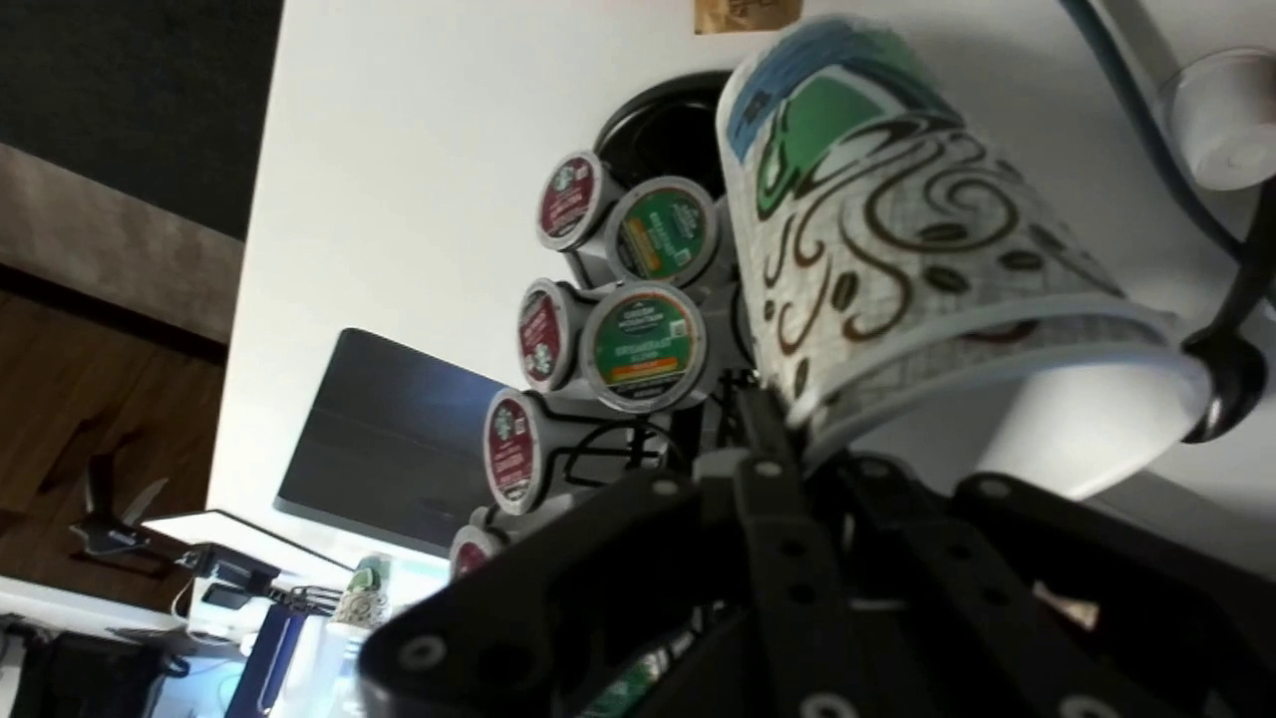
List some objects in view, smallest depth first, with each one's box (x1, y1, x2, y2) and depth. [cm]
- coffee pod: [580, 281, 717, 414]; 27.4 cm
- coffee pod: [483, 388, 632, 516]; 27.4 cm
- coffee pod: [604, 177, 734, 299]; 30.7 cm
- coffee pod: [518, 278, 596, 398]; 31.1 cm
- white plastic cup: [1166, 48, 1276, 190]; 32.5 cm
- coffee pod: [536, 151, 624, 256]; 34.5 cm
- black spoon: [1182, 180, 1276, 444]; 46.9 cm
- coffee pod: [326, 554, 391, 637]; 111.2 cm

